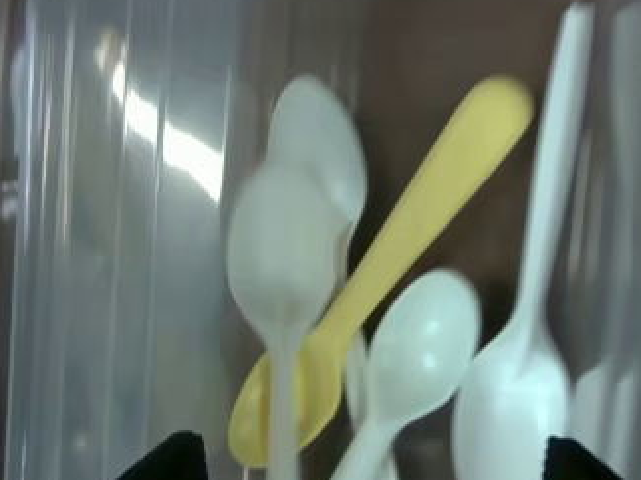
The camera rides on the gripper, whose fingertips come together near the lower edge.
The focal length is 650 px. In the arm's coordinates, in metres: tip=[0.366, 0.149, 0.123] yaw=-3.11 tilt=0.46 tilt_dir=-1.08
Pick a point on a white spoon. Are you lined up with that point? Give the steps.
White spoon: pixel (429, 328)
Going straight down, the gripper lands at: (453, 332)
Gap right in the image ≈ -0.008 m
Gap up in the image ≈ 0.001 m
Image right, in the arm's axes = (cos(yaw), sin(yaw)) = (cos(-3.11), sin(-3.11)) = (-1.000, -0.032)
Image up, in the arm's axes = (-sin(yaw), cos(yaw)) = (0.032, -1.000)
Move = gap right · image right + gap up · image up = -0.008 · (-1.000, -0.032) + 0.001 · (0.032, -1.000) = (0.008, -0.001) m
Target = tip + move = (0.366, 0.149) + (0.008, -0.001) = (0.374, 0.148) m
Length of the move = √(0.008² + (-0.001)²) = 0.008 m
Lined up (within 0.02 m)? 0.008 < 0.02, so yes
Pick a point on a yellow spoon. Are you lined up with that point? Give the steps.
Yellow spoon: pixel (491, 120)
Going straight down, the gripper lands at: (453, 332)
Gap right in the image ≈ 0.011 m
Gap up in the image ≈ 0.070 m
Image right, in the arm's axes = (cos(yaw), sin(yaw)) = (cos(-3.11), sin(-3.11)) = (-1.000, -0.032)
Image up, in the arm's axes = (-sin(yaw), cos(yaw)) = (0.032, -1.000)
Move = gap right · image right + gap up · image up = 0.011 · (-1.000, -0.032) + 0.070 · (0.032, -1.000) = (-0.009, -0.070) m
Target = tip + move = (0.366, 0.149) + (-0.009, -0.070) = (0.357, 0.079) m
Length of the move = √((-0.009)² + (-0.070)²) = 0.071 m
Lined up (within 0.02 m)? 0.071 ≥ 0.02, so no
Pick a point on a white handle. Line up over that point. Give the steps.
White handle: pixel (570, 62)
Going straight down, the gripper lands at: (453, 332)
Gap right in the image ≈ 0.037 m
Gap up in the image ≈ 0.088 m
Image right, in the arm's axes = (cos(yaw), sin(yaw)) = (cos(-3.11), sin(-3.11)) = (-1.000, -0.032)
Image up, in the arm's axes = (-sin(yaw), cos(yaw)) = (0.032, -1.000)
Move = gap right · image right + gap up · image up = 0.037 · (-1.000, -0.032) + 0.088 · (0.032, -1.000) = (-0.034, -0.089) m
Target = tip + move = (0.366, 0.149) + (-0.034, -0.089) = (0.332, 0.060) m
Length of the move = √((-0.034)² + (-0.089)²) = 0.095 m
Lined up before moving (within 0.02 m)? 0.095 ≥ 0.02, so no
